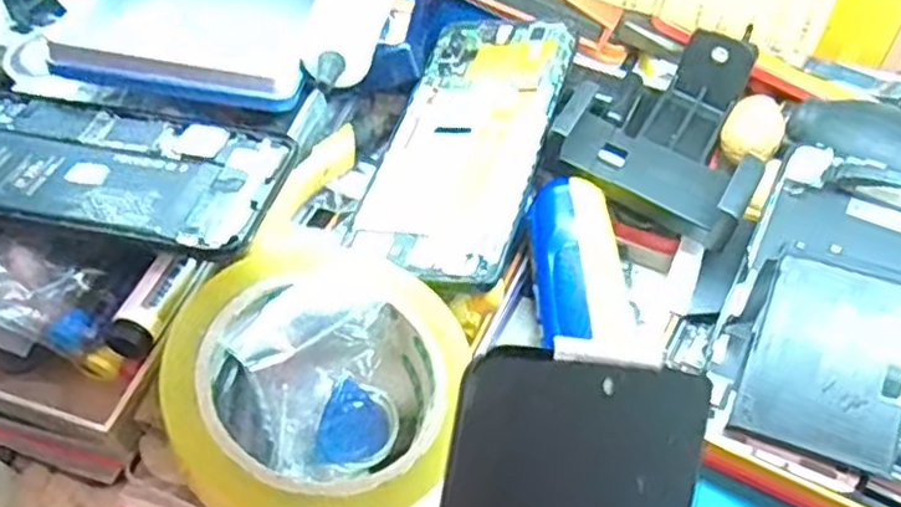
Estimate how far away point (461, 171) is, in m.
0.344
